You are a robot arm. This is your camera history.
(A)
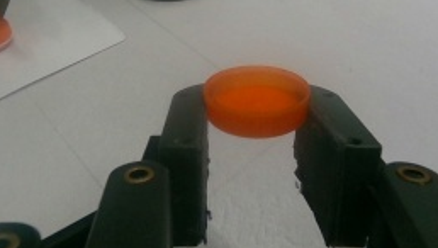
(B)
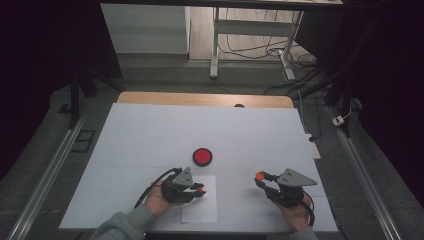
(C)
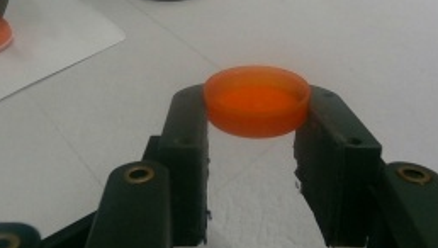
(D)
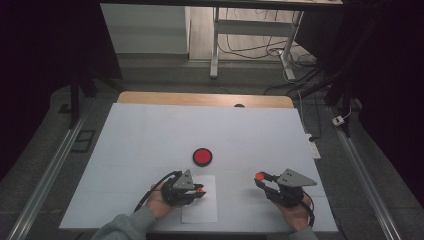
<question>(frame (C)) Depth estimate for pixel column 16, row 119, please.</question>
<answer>18.3 cm</answer>
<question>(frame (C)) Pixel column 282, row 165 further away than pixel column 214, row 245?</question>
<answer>Yes</answer>
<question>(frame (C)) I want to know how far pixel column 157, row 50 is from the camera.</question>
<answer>22.3 cm</answer>
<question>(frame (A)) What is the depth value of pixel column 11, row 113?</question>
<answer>18.5 cm</answer>
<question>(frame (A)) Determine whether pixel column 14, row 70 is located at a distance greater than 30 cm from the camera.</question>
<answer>No</answer>
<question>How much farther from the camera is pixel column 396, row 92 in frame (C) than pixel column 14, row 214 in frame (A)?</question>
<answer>5.7 cm</answer>
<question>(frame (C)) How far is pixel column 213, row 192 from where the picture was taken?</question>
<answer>16.3 cm</answer>
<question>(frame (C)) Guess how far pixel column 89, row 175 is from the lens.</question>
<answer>16.5 cm</answer>
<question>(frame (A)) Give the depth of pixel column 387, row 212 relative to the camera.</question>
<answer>6.6 cm</answer>
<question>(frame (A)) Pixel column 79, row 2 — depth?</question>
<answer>25.1 cm</answer>
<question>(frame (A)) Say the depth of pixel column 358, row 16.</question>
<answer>25.8 cm</answer>
